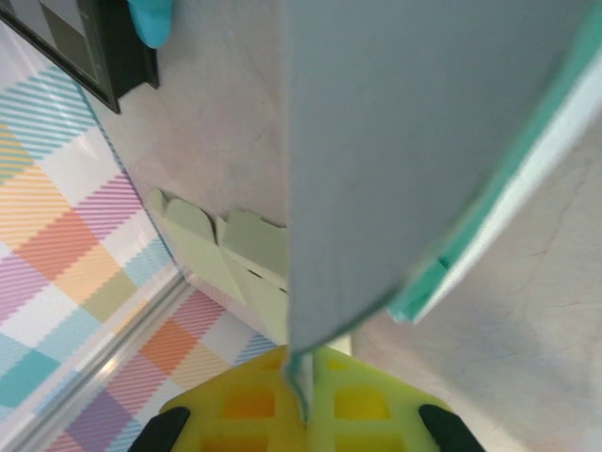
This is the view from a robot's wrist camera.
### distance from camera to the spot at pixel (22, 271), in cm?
That's 49.3 cm.

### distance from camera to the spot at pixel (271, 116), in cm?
That's 24.7 cm.

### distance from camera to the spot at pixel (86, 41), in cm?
That's 23.9 cm.

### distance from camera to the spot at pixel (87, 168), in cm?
That's 49.8 cm.

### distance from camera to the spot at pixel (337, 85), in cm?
That's 14.5 cm.

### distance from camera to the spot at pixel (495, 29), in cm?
That's 11.6 cm.

